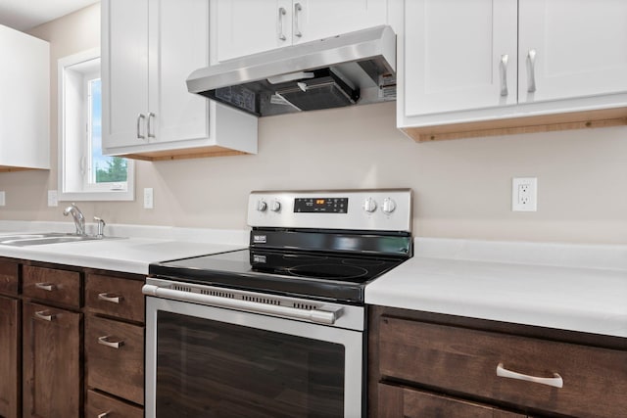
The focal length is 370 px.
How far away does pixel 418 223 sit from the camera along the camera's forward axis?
60.5 inches

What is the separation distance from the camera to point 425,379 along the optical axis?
90cm

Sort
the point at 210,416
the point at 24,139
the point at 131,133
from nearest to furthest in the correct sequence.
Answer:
the point at 210,416 < the point at 131,133 < the point at 24,139

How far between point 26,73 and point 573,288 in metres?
3.31

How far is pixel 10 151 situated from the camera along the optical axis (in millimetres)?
2498

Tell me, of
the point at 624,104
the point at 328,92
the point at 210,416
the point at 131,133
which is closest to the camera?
the point at 624,104

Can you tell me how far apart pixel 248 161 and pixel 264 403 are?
3.90ft

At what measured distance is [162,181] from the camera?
2.20 m

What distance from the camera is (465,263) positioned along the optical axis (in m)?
1.33

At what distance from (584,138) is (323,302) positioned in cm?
106

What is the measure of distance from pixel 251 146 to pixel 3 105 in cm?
188

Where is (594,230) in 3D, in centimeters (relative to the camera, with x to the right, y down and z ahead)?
(95, 7, 127)

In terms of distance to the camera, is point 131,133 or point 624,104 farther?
point 131,133

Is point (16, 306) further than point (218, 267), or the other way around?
point (16, 306)

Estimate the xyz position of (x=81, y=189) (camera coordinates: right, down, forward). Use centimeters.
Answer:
(-164, -14, 265)

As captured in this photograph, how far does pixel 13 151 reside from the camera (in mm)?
2514

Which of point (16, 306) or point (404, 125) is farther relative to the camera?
point (16, 306)

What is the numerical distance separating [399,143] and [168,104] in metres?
1.07

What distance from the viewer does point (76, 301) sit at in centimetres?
149

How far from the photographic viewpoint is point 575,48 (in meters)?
1.04

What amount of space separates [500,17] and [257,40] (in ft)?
2.87

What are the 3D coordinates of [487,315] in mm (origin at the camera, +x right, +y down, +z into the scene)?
(387, 238, 834)

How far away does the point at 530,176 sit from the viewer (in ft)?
4.46
